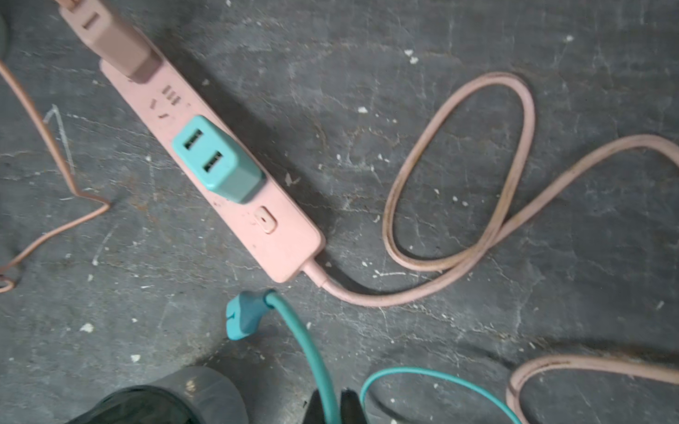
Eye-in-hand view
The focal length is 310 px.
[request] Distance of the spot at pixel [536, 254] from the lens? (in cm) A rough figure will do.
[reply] I'd say 21 centimeters.
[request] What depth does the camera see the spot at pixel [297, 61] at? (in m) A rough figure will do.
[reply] 0.26 meters from the camera.
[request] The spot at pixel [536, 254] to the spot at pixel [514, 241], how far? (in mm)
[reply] Looks like 16 millimeters.
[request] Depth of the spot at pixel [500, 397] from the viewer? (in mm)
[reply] 201 millimeters.
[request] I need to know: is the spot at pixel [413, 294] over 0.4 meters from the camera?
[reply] No
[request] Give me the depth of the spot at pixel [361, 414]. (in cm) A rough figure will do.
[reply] Roughly 8 centimeters.
